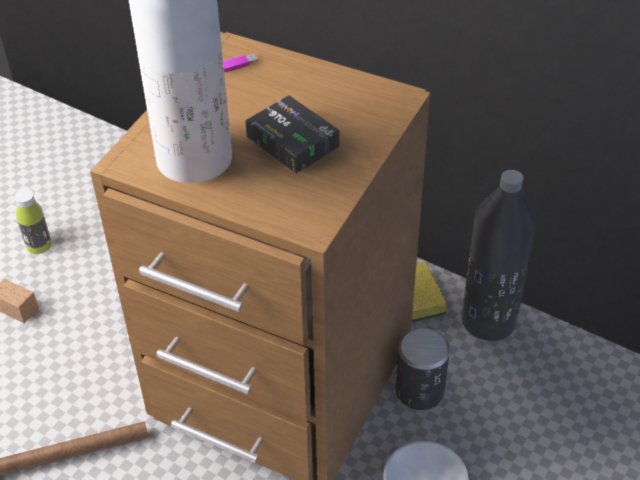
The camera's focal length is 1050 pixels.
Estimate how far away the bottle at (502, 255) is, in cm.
151.3
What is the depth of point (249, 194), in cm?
117.9
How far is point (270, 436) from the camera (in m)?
1.414
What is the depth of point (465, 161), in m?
2.000
